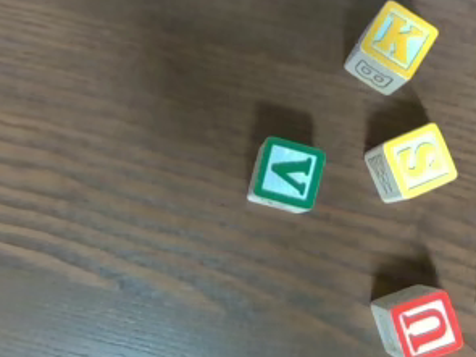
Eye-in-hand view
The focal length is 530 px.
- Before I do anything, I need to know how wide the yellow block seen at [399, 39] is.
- 30 millimeters
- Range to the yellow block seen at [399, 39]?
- 260 millimeters
